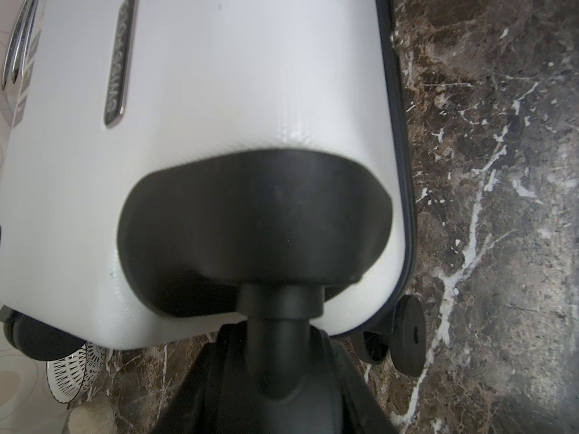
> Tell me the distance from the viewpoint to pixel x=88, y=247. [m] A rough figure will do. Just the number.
0.09
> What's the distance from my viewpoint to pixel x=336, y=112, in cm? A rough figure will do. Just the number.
7
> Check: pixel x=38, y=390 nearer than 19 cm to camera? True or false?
false
